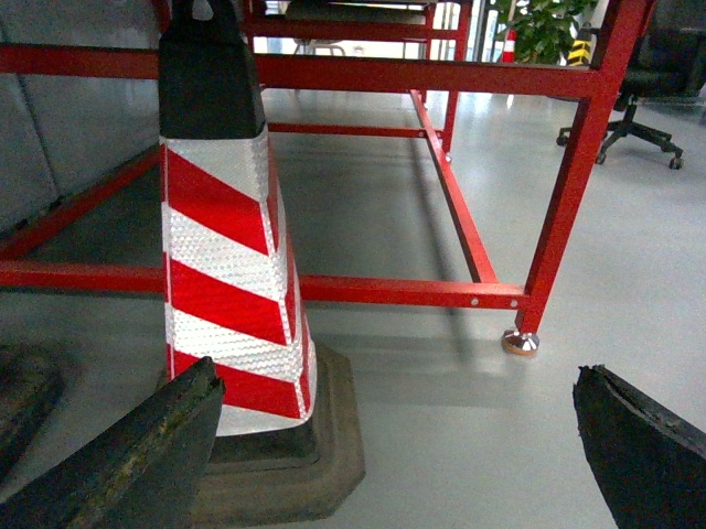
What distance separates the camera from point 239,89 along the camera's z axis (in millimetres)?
450

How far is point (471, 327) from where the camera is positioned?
3.309ft

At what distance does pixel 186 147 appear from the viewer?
46.3 centimetres

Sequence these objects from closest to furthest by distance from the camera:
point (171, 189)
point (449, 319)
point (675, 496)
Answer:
point (675, 496) → point (171, 189) → point (449, 319)

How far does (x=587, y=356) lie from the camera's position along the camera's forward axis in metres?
0.941

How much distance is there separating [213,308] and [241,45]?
295 millimetres

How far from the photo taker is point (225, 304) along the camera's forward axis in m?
0.540

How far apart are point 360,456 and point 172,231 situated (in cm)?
43.7

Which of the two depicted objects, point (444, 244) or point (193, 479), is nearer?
point (193, 479)

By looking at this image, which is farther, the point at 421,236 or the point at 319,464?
the point at 421,236

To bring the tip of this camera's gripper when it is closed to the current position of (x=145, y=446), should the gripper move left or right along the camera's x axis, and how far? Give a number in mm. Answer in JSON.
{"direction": "left", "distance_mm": 44}

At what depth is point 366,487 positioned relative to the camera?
67.2 cm

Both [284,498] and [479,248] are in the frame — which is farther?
[479,248]

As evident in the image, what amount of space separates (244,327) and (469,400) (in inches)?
18.69

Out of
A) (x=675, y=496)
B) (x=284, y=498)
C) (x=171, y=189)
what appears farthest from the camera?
(x=284, y=498)

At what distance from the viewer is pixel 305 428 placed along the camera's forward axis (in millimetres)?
644

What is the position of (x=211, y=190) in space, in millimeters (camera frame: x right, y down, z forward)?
(-164, -92, 483)

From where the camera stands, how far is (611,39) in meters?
0.618

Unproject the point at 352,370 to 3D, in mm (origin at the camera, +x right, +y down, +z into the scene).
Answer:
(-17, 194, 880)

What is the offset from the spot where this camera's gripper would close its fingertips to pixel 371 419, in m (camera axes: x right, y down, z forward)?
(0.009, 0.236, 0.680)

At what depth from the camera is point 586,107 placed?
669mm

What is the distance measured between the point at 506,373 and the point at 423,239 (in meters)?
0.574

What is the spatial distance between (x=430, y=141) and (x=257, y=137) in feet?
4.809

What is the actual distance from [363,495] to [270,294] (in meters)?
0.350

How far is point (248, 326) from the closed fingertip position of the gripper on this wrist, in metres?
0.482

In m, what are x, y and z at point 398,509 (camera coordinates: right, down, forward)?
(0.055, 0.348, 0.646)

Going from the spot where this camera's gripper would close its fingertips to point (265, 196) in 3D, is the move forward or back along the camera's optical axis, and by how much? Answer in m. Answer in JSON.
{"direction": "forward", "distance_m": 0.398}
